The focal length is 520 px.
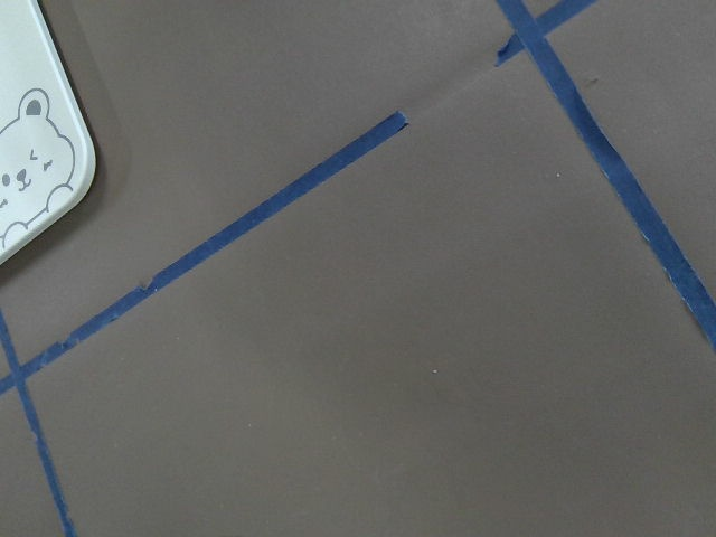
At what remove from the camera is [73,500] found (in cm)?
34.5

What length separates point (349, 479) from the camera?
0.276 m

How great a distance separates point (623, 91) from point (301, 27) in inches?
6.90

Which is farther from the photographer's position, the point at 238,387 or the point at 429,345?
the point at 238,387

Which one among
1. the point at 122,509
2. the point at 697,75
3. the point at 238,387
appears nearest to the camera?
the point at 697,75

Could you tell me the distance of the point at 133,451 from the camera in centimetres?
32.8

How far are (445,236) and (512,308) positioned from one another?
4.8 cm

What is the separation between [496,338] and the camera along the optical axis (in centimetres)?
25.2

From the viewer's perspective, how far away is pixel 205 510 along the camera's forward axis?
307 millimetres

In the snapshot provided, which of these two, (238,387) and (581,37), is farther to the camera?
(238,387)

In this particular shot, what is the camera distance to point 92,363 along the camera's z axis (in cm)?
34.3

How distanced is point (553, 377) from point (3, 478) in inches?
15.04

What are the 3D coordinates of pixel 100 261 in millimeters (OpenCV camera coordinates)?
(-173, -4, 344)

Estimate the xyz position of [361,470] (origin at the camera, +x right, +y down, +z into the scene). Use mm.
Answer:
(1, 108, 274)

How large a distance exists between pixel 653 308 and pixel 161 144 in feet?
0.956

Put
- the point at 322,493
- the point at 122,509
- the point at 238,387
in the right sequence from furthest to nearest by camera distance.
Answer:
the point at 122,509, the point at 238,387, the point at 322,493

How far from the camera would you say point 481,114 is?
25.8 centimetres

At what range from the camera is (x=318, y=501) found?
282 millimetres

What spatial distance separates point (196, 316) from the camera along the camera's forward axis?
1.034 ft

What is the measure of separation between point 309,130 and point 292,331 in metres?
0.114

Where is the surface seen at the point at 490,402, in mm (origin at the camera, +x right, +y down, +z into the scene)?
(64, 66, 252)

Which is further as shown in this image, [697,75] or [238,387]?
[238,387]

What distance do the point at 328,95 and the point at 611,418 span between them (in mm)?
217
